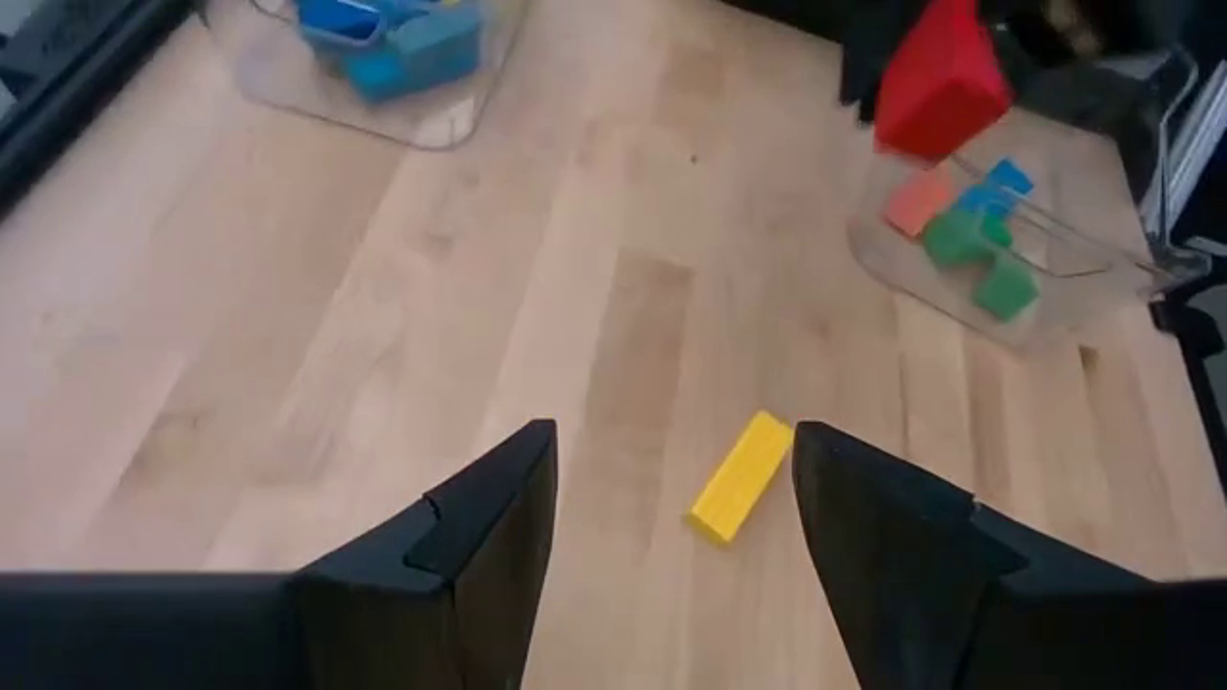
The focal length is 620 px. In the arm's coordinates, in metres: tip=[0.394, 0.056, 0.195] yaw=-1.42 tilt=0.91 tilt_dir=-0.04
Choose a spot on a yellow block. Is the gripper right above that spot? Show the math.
Yellow block: at (739, 482)
Going straight down, the gripper lands at: (536, 618)
Error right in the image ≈ 0.096 m
Error up in the image ≈ 0.064 m
Image right, in the arm's axes = (cos(yaw), sin(yaw)) = (cos(-1.42), sin(-1.42)) = (0.150, -0.989)
Image up, in the arm's axes = (-sin(yaw), cos(yaw)) = (0.989, 0.150)
Move = error right · image right + error up · image up = 0.096 · (0.150, -0.989) + 0.064 · (0.989, 0.150) = (0.078, -0.085) m
Target = tip + move = (0.394, 0.056) + (0.078, -0.085) = (0.472, -0.029) m
Distance to move = √(0.078² + (-0.085)²) = 0.115 m
Lined up (within 0.02 m)? 0.115 ≥ 0.02, so no
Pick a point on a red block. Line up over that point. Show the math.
Red block: at (944, 96)
Going straight down, the gripper lands at: (536, 618)
Error right in the image ≈ 0.085 m
Error up in the image ≈ 0.116 m
Image right, in the arm's axes = (cos(yaw), sin(yaw)) = (cos(-1.42), sin(-1.42)) = (0.150, -0.989)
Image up, in the arm's axes = (-sin(yaw), cos(yaw)) = (0.989, 0.150)
Move = error right · image right + error up · image up = 0.085 · (0.150, -0.989) + 0.116 · (0.989, 0.150) = (0.127, -0.067) m
Target = tip + move = (0.394, 0.056) + (0.127, -0.067) = (0.521, -0.011) m
Distance to move = √(0.127² + (-0.067)²) = 0.144 m
Lined up before moving (within 0.02 m)? 0.144 ≥ 0.02, so no
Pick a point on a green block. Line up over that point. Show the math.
Green block: at (1007, 290)
Going straight down, the gripper lands at: (536, 618)
Error right in the image ≈ 0.301 m
Error up in the image ≈ 0.210 m
Image right, in the arm's axes = (cos(yaw), sin(yaw)) = (cos(-1.42), sin(-1.42)) = (0.150, -0.989)
Image up, in the arm's axes = (-sin(yaw), cos(yaw)) = (0.989, 0.150)
Move = error right · image right + error up · image up = 0.301 · (0.150, -0.989) + 0.210 · (0.989, 0.150) = (0.253, -0.266) m
Target = tip + move = (0.394, 0.056) + (0.253, -0.266) = (0.647, -0.210) m
Distance to move = √(0.253² + (-0.266)²) = 0.367 m
Lined up before moving (within 0.02 m)? 0.367 ≥ 0.02, so no
